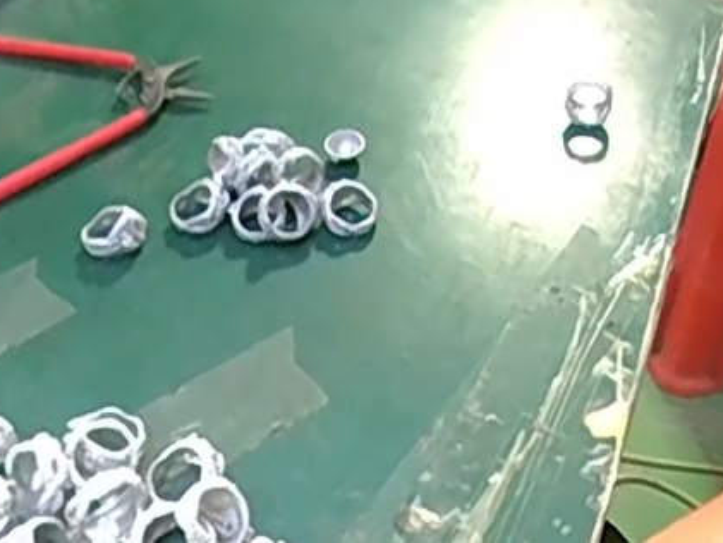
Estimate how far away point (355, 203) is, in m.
0.46
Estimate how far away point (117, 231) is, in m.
0.45
